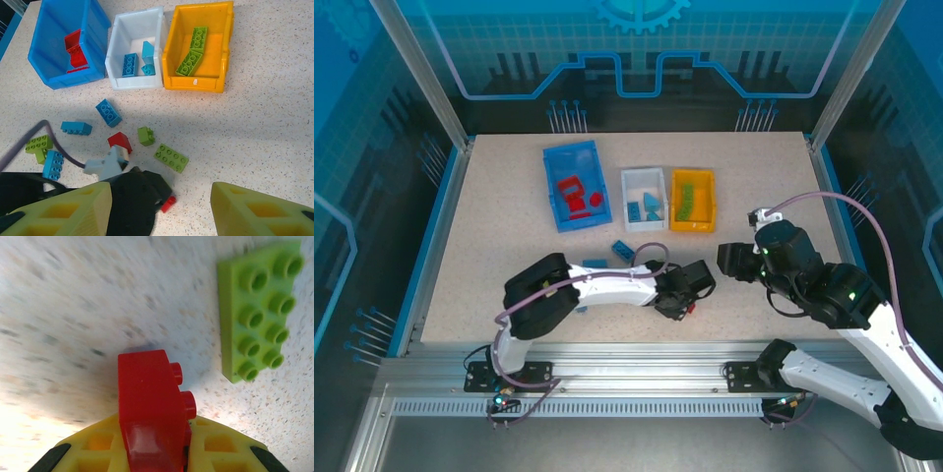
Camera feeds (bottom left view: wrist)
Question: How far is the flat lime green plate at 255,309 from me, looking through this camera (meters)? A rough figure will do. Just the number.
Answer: 0.08

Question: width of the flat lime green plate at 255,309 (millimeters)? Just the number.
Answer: 31

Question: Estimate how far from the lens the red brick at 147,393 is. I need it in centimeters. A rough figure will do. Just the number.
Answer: 6

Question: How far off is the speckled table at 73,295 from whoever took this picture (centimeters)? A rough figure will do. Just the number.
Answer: 6

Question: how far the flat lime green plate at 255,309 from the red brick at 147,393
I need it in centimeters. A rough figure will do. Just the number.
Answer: 6

